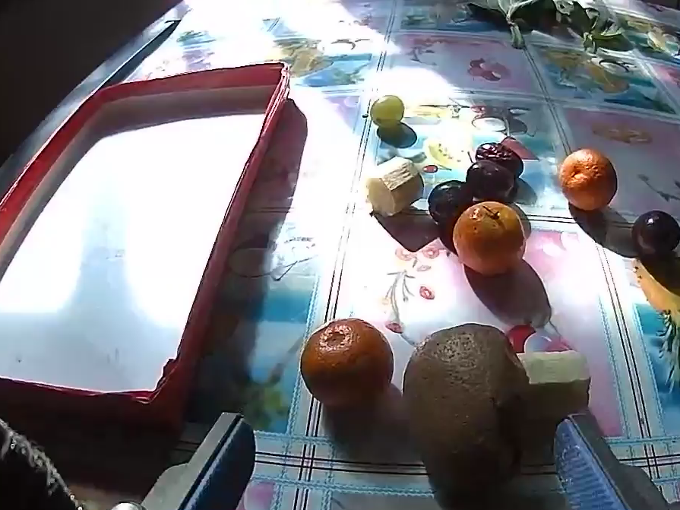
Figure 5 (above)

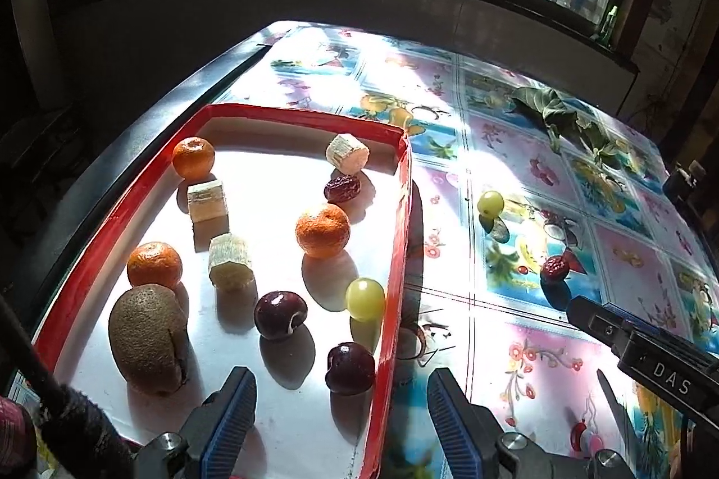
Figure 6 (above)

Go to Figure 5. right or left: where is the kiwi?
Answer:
Right
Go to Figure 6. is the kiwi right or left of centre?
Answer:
Left
